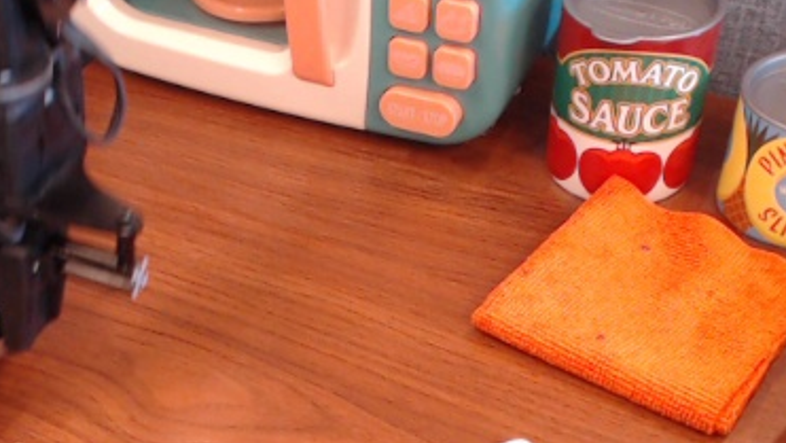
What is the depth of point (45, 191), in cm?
43.1
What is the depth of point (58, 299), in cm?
47.6
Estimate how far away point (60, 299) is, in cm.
47.5
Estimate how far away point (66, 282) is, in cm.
46.9
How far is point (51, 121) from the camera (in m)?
0.43
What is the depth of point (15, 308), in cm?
45.2
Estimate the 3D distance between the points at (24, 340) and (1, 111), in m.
0.09
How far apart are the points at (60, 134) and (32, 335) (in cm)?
7.3
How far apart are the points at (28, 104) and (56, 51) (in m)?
0.02
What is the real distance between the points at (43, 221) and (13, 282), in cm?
2.4
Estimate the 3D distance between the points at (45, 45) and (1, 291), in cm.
9.6
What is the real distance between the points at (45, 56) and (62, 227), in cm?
6.2
